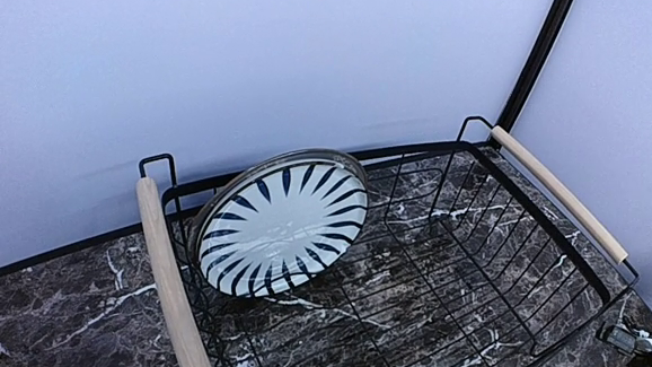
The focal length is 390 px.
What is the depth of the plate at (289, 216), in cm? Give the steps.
Physical size ~ 20.2 cm
Opposite edges: (197, 266), (366, 181)
Size in the image = sqrt((366 - 197)**2 + (266 - 181)**2) = 189 px
Depth = focal length * physical size / size in the image = 390 * 20.2 / 189 = 41.7 cm
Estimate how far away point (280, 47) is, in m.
0.457
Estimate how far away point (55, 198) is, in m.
0.409
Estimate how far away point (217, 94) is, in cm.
45.7
